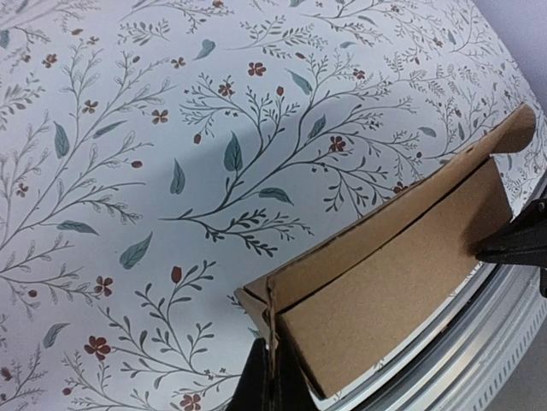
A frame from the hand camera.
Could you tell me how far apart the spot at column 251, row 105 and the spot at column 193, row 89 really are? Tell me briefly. Approximately 2.0 in.
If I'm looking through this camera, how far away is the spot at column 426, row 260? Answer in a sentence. I'd say 5.1 in.
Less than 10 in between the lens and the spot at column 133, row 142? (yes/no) yes
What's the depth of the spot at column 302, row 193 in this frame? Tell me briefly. About 8.8 in from the camera.
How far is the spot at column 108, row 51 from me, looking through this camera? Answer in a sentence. The spot at column 108, row 51 sits about 8.3 in away.
